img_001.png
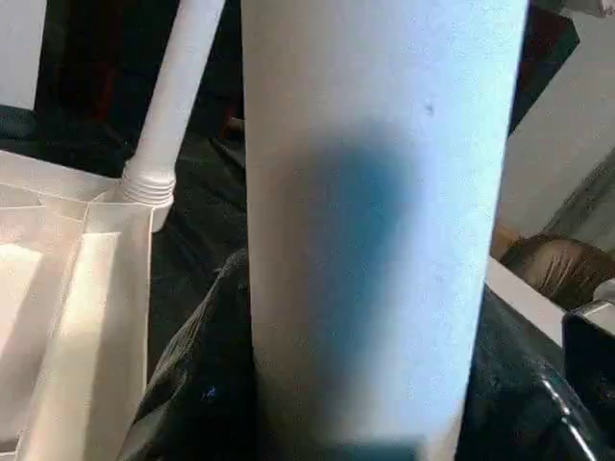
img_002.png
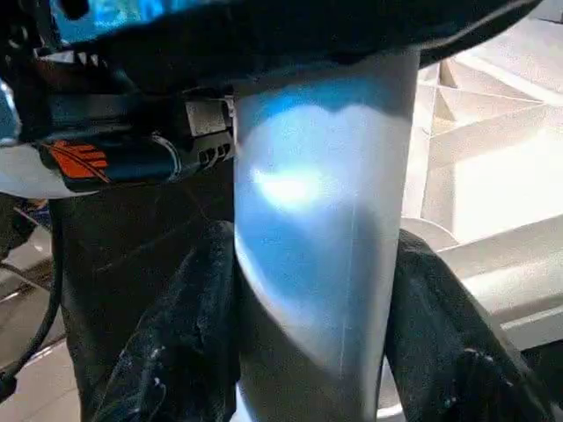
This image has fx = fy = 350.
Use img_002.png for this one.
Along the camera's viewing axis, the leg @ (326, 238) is 72 mm out.
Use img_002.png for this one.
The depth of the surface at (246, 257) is 81 mm.
